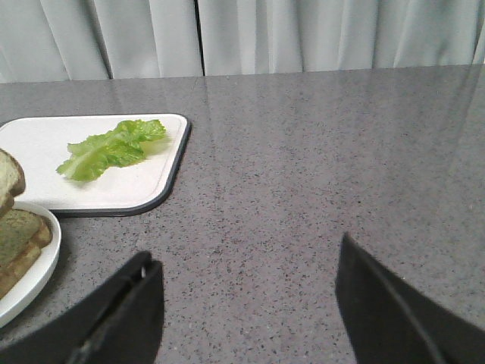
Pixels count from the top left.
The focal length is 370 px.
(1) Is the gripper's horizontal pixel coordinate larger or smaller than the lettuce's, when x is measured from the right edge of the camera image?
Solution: smaller
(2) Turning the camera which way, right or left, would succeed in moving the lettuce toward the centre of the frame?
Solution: left
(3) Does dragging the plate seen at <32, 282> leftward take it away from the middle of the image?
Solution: yes
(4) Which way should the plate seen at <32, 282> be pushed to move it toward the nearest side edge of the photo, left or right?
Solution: left
